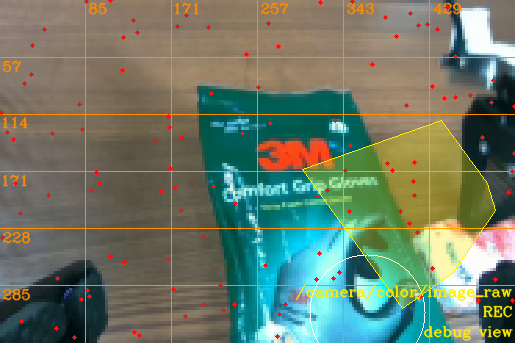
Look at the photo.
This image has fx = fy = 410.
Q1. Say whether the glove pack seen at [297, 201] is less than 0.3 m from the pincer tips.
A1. Yes.

